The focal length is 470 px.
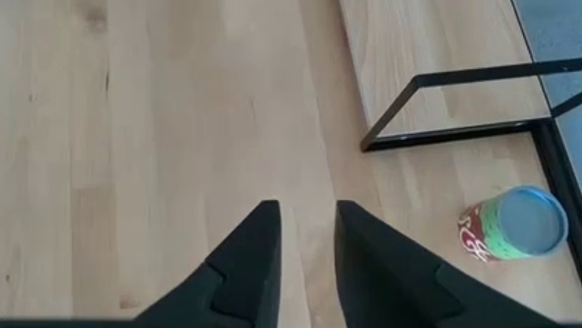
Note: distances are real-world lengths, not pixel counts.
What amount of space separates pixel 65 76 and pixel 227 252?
1.724 feet

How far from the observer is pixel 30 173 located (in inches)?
19.22

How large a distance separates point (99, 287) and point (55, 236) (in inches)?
2.84

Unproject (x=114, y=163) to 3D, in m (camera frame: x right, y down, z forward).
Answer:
(-0.195, -0.001, 0.501)

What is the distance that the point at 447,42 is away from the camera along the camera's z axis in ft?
1.75

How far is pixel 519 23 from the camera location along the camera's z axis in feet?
1.81

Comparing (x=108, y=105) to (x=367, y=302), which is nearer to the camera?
(x=367, y=302)

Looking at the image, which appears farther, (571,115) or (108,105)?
(571,115)

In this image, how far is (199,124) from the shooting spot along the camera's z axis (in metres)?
0.52

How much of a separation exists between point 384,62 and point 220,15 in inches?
8.19

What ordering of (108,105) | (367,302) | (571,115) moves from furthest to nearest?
(571,115) → (108,105) → (367,302)

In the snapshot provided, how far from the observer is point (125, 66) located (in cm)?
53.3

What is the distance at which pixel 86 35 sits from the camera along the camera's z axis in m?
0.54

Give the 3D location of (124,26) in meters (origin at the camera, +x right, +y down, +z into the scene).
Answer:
(-0.204, -0.167, 0.547)

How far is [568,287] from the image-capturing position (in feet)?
1.70

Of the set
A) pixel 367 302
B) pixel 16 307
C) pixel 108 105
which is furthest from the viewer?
pixel 108 105

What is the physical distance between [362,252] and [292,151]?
44.6cm

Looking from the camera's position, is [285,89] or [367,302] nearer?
[367,302]

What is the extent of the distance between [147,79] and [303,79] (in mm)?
184

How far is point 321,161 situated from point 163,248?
0.19m

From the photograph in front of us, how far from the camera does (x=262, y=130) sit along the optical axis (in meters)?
0.53

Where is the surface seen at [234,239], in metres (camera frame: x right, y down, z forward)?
(-0.010, 0.013, 0.082)

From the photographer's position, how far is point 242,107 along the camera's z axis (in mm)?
535
